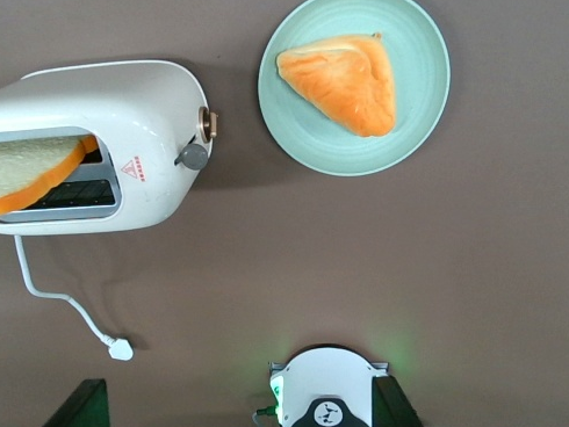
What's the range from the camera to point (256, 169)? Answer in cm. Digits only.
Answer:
55.1
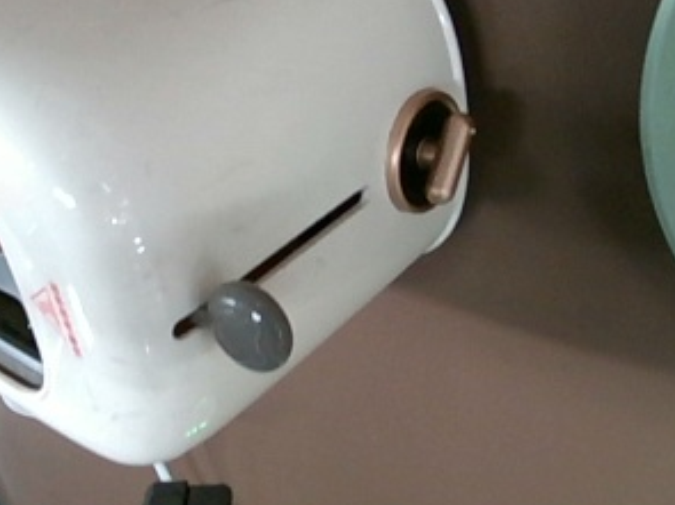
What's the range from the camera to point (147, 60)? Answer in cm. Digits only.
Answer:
21.7
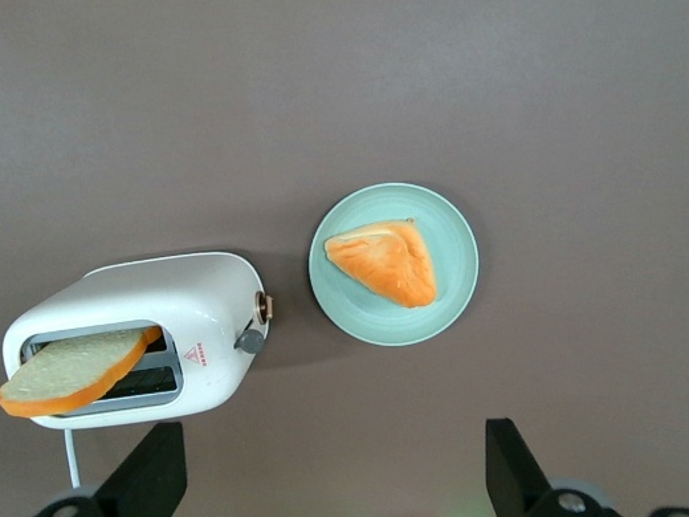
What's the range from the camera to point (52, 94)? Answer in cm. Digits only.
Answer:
59.2
